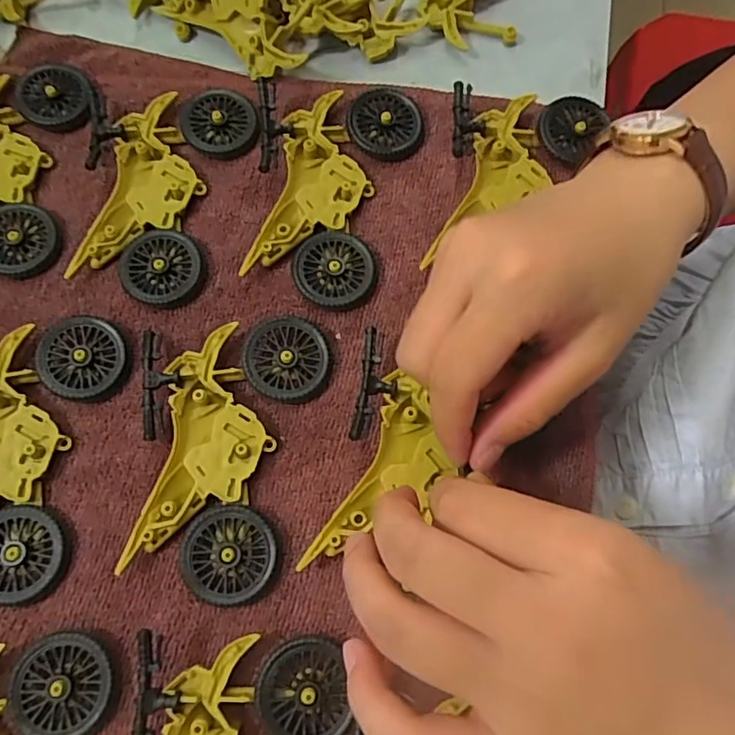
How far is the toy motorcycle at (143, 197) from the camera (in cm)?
27.8
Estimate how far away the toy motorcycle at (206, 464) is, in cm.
23.9
